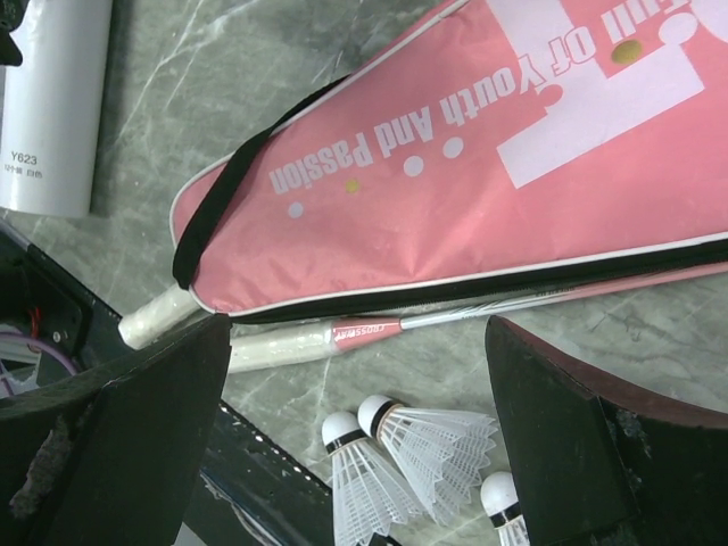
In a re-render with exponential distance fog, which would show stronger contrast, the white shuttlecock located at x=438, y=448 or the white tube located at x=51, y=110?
the white shuttlecock
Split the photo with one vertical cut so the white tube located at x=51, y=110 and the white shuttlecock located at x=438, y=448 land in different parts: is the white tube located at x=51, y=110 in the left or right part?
left
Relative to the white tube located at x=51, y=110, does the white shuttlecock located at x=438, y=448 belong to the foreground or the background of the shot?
the foreground
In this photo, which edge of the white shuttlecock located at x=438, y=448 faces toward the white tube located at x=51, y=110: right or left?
left
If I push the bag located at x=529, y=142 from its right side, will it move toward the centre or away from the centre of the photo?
toward the centre
